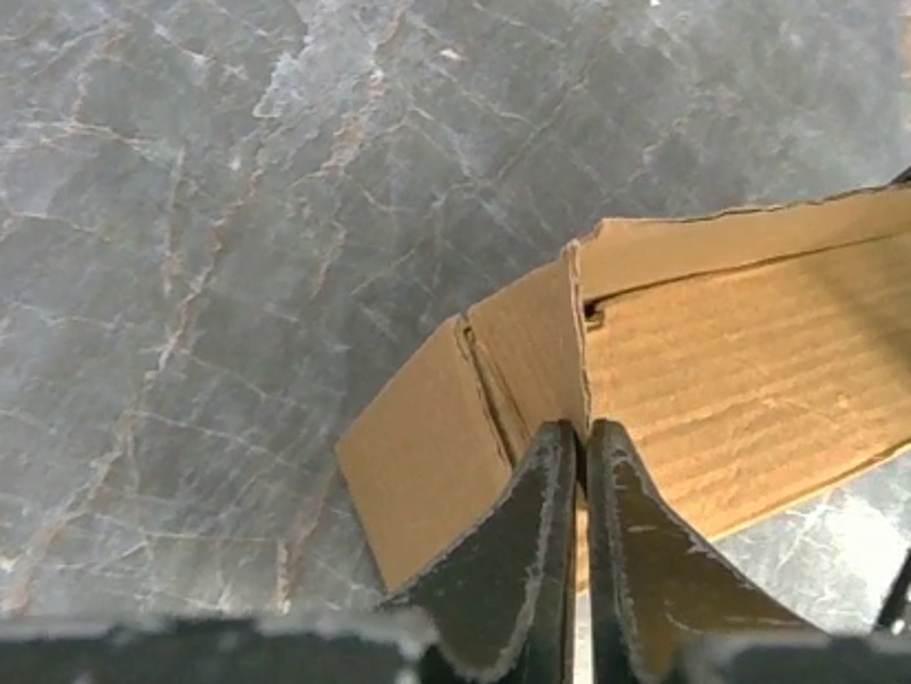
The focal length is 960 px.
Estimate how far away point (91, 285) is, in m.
0.215
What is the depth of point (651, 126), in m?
0.306
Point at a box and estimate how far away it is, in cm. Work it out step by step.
Position in the image: (784, 334)
Edges: (767, 211), (813, 492)
Span in pixels = √((813 - 767)² + (492 - 211)²) = 285 px
Physical span ≈ 5.5 cm
Distance from the camera = focal length · physical span / span in pixels = 960 · 5.5 / 285 = 18.5 cm
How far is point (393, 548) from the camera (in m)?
0.220
